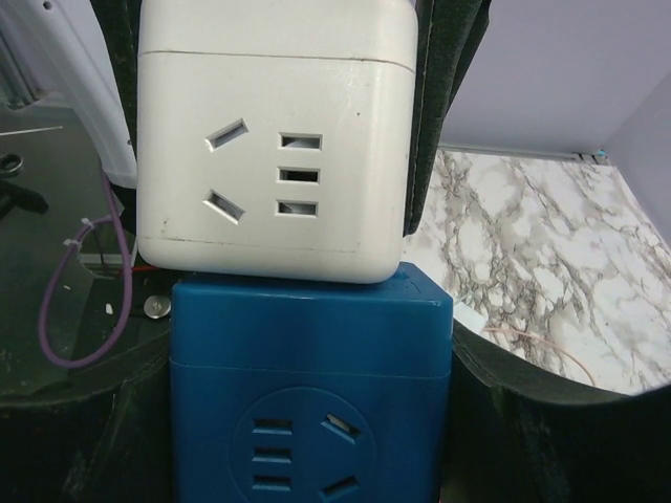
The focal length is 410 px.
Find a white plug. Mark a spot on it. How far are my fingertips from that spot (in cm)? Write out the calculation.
Where the fingertips would meet: pixel (321, 308), depth ≈ 14.9 cm
White plug: pixel (276, 104), depth ≈ 7.9 cm
Ahead = object depth - fingertip depth = 7.9 - 14.9 = -7.0 cm
Right of the fingertips ≈ -0.6 cm
Down from the fingertips ≈ -4.8 cm
Total distance = √(ahead² + right² + down²) = √((-7.0)² + (-0.6)² + (-4.8)²) = 8.5 cm
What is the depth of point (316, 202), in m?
0.081
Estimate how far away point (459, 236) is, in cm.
62.1
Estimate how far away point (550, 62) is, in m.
0.669
